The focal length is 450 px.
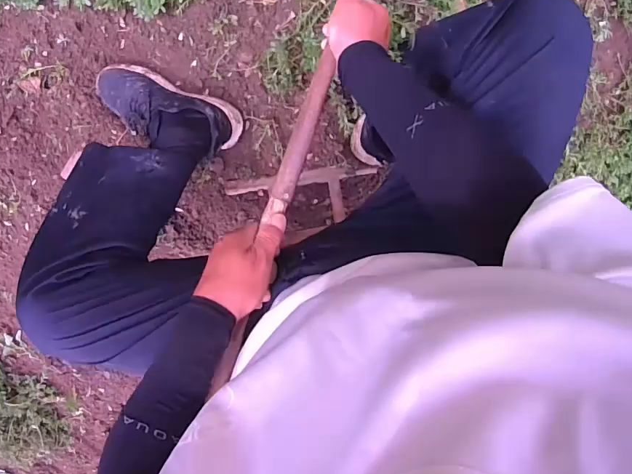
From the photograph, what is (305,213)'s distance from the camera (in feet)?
2.803

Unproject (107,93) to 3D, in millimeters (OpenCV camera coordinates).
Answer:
(-361, -245, 684)

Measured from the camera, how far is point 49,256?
487mm

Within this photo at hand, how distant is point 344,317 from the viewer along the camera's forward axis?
282mm

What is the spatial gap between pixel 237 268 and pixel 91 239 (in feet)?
0.743

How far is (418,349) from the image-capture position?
217 mm

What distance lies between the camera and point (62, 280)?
1.487ft

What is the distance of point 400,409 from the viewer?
193mm

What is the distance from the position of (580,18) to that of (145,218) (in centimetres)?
58.2

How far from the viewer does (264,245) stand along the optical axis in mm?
438

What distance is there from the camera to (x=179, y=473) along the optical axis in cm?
22.6

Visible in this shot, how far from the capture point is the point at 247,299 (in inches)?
16.18

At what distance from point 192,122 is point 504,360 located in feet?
1.983

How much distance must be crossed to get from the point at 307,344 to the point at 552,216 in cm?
17.6

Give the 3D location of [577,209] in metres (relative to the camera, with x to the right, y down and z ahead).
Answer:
(0.169, -0.014, 0.252)

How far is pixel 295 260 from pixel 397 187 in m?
0.133

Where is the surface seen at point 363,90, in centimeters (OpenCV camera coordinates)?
(5.2, -15.5, 45.7)
